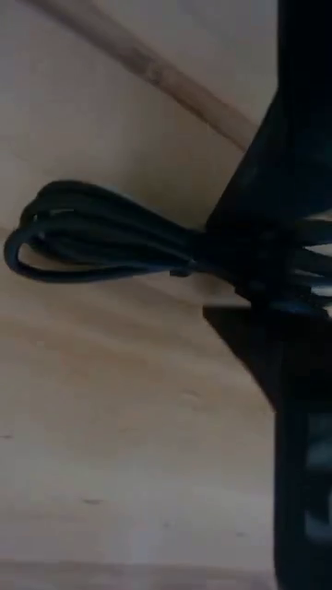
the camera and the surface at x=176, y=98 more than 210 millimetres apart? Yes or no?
no
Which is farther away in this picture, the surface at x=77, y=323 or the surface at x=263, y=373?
surface at x=77, y=323
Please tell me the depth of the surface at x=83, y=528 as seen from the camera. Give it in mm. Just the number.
109
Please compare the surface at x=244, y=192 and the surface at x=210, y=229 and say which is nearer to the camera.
surface at x=244, y=192
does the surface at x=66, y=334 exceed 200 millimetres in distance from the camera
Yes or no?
no
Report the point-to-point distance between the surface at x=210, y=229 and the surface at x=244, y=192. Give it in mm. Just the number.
25
